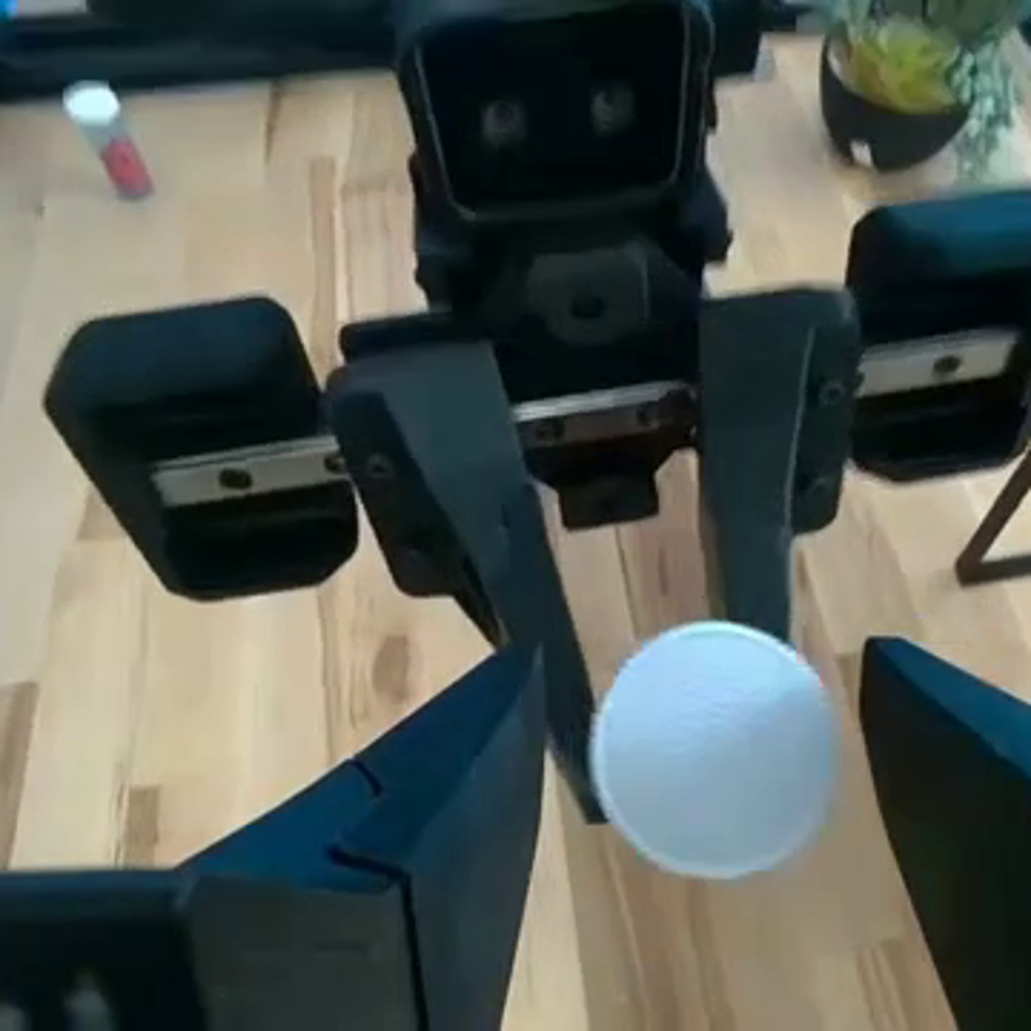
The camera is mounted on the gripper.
Prompt: Hey, how wide's the white cap @ 711,754?
Response: 2.7 centimeters

